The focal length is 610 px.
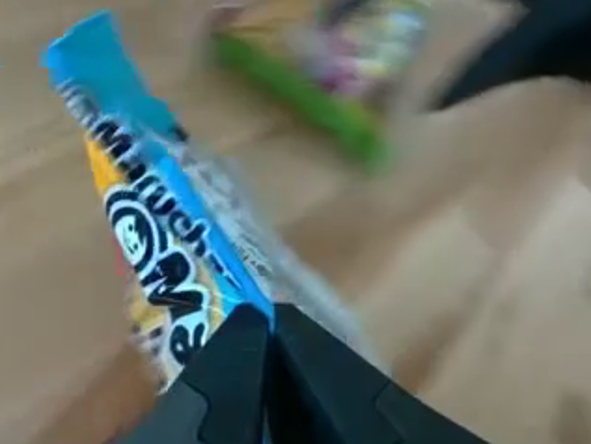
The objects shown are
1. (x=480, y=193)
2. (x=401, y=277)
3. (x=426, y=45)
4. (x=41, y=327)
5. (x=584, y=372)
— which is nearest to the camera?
(x=41, y=327)

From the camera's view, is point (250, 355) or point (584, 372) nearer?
point (250, 355)

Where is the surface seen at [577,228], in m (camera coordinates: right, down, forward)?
(0.175, 0.004, 0.406)

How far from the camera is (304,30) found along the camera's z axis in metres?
0.304

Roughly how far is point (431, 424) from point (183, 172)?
0.081m

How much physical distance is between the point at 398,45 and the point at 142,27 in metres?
0.144

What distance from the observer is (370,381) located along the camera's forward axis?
0.250ft

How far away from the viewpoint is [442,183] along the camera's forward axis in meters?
0.350

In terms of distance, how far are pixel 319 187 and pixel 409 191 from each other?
0.061 m

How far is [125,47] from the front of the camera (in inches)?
10.71

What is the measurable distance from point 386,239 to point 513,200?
126 millimetres

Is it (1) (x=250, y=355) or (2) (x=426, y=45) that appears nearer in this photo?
(1) (x=250, y=355)

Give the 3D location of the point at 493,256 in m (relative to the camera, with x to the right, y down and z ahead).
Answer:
(0.103, 0.018, 0.337)

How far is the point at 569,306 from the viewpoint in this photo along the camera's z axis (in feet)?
1.141

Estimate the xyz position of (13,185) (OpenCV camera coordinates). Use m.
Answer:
(-0.098, -0.013, 0.200)

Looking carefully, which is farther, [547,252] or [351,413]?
[547,252]

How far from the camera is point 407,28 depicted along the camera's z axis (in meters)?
0.366

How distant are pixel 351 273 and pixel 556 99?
32.7cm

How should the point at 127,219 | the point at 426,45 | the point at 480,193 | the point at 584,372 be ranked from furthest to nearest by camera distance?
1. the point at 426,45
2. the point at 480,193
3. the point at 584,372
4. the point at 127,219

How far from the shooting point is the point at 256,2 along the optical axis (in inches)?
11.79

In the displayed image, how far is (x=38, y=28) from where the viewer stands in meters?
0.248

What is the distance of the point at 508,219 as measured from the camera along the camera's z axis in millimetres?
367

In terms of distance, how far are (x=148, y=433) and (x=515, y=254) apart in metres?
0.319
